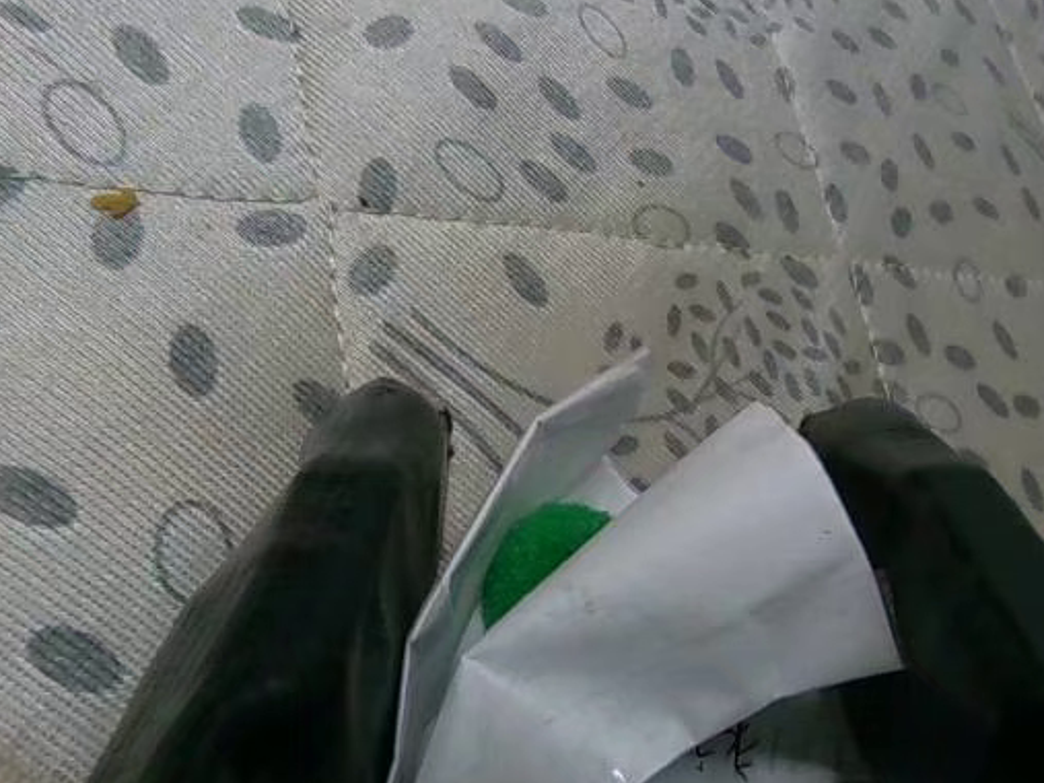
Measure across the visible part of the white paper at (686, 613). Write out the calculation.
True span ≈ 4.2 cm
Edges: (422, 763), (847, 523)
Span in pixels = sqrt((847 - 422)^2 + (763 - 523)^2) = 488 px
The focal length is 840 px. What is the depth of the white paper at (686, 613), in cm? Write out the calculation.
Depth = focal length * true span / span in pixels = 840 * 4.2 / 488 = 7.2 cm
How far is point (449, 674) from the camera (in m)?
0.083
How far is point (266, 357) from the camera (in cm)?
10.1
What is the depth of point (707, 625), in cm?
6.8
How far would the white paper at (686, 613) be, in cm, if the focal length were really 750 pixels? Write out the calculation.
Depth = focal length * true span / span in pixels = 750 * 4.2 / 488 = 6.5 cm
